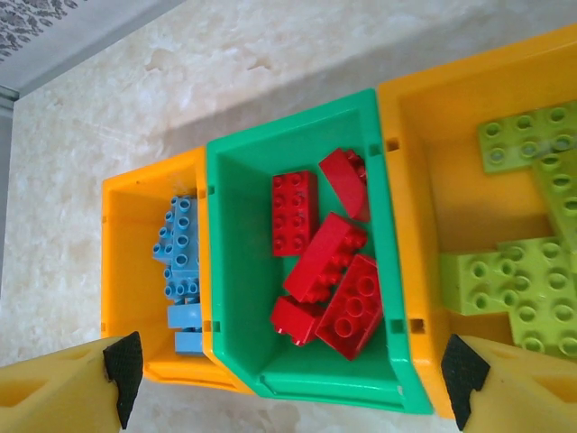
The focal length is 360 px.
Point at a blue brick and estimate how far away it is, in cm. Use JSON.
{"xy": [187, 340], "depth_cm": 29.6}
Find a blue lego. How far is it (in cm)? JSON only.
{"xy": [185, 315], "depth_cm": 30.0}
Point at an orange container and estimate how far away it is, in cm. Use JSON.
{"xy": [137, 196], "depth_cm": 31.8}
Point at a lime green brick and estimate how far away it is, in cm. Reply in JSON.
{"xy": [511, 140], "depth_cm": 20.9}
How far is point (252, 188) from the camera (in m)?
0.270
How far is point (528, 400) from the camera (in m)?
0.063
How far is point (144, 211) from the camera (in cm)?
32.7
